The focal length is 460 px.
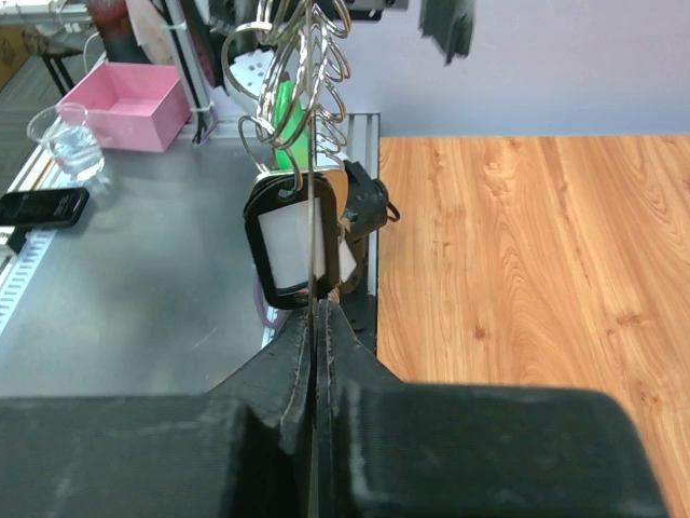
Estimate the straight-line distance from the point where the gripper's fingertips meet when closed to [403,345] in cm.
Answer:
39.7

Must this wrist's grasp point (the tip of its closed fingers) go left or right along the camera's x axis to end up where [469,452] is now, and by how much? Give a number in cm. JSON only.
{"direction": "right", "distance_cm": 2.4}

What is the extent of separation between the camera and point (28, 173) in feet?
2.396

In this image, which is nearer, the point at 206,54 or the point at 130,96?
the point at 206,54

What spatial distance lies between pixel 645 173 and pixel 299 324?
0.715m

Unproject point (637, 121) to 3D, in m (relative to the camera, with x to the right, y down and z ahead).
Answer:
(0.462, -0.218, 0.755)

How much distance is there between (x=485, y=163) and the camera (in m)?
0.698

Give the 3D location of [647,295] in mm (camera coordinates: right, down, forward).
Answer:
(350, 42, 555)

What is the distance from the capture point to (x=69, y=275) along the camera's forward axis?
1.975 feet

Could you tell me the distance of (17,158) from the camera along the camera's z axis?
205.4cm

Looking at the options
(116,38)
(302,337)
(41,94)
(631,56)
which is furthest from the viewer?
(41,94)

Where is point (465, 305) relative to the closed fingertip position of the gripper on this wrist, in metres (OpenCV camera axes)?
(0.156, 0.038, 0.408)

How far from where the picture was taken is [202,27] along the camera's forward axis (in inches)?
20.88

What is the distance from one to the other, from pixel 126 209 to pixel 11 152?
1937 millimetres

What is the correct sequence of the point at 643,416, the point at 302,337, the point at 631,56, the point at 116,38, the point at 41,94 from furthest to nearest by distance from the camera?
the point at 41,94 > the point at 116,38 > the point at 631,56 > the point at 643,416 > the point at 302,337

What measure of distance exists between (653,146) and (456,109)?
0.290m

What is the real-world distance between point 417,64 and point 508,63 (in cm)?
13.1

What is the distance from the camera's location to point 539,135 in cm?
73.1

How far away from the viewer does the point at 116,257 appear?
0.618 meters

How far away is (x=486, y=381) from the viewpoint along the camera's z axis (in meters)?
0.508

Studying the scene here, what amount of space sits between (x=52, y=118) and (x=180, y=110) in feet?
0.657

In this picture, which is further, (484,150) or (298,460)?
(484,150)

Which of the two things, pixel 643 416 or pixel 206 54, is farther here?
pixel 206 54

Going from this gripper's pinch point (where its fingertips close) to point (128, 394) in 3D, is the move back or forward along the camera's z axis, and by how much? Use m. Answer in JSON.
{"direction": "forward", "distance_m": 0.350}

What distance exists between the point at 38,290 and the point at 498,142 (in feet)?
2.282

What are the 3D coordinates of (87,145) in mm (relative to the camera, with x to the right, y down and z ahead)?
(-403, -178, 696)

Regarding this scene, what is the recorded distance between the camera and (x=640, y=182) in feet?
2.170
